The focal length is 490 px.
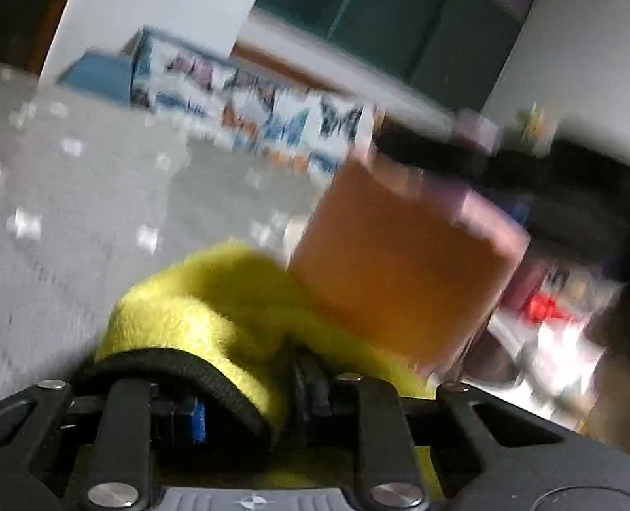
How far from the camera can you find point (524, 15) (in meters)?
3.115

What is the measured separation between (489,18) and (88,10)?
105.78 inches

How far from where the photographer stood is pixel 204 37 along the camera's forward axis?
195.1cm

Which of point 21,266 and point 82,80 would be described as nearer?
point 21,266

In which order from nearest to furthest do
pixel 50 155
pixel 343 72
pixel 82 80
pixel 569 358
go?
1. pixel 50 155
2. pixel 569 358
3. pixel 82 80
4. pixel 343 72

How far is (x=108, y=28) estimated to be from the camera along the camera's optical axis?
5.828ft

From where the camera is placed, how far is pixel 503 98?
3187 millimetres

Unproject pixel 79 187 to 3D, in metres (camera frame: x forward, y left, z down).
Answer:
(0.328, 0.173, -0.050)

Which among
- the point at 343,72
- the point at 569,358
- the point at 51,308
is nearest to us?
the point at 51,308

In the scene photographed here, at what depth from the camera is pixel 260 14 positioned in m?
2.438

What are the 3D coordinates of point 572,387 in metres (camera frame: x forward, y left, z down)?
(0.390, -0.238, 0.120)

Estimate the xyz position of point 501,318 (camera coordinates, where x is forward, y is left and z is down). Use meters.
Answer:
(0.579, -0.236, 0.080)

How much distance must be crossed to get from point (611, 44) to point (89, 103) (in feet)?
10.132

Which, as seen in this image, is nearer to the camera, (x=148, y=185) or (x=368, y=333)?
(x=368, y=333)

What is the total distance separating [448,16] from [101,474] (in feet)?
11.433

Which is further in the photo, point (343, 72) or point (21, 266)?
point (343, 72)

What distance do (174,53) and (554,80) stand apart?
8.006 ft

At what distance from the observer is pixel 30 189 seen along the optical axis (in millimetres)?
289

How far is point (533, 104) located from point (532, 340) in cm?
298.8

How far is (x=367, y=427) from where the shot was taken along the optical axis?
0.267 feet

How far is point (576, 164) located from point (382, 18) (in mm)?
3130

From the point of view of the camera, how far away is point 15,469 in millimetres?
57

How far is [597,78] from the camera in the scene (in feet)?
8.215
